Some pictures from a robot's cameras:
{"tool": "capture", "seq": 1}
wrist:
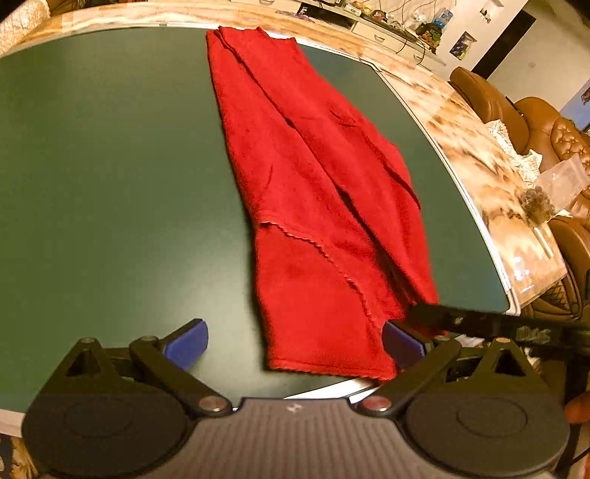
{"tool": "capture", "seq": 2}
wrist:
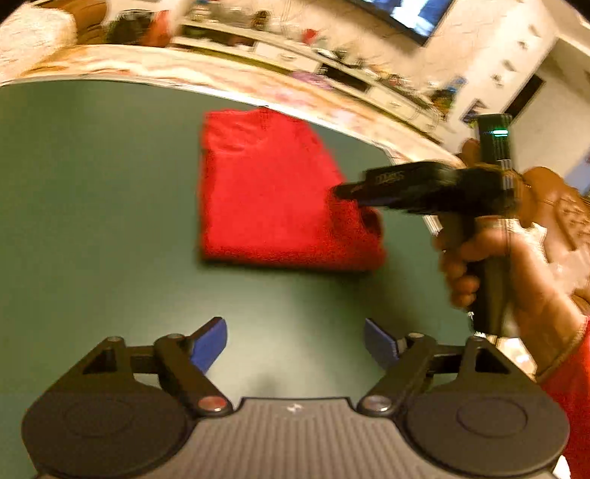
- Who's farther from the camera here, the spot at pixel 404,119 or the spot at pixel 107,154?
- the spot at pixel 404,119
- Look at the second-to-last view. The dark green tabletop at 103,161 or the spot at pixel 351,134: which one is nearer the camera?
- the dark green tabletop at 103,161
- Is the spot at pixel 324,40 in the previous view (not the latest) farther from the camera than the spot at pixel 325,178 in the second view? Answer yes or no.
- yes
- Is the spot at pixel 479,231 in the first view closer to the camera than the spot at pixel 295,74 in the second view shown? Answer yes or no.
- yes
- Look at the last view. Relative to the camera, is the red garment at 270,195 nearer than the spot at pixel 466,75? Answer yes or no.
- yes
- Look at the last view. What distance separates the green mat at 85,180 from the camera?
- 9.6in
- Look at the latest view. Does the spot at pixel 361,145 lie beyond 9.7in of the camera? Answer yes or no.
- yes
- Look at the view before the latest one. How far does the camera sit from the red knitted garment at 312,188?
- 10.0in
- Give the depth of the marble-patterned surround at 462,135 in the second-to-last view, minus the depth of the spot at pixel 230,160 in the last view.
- 10.6in
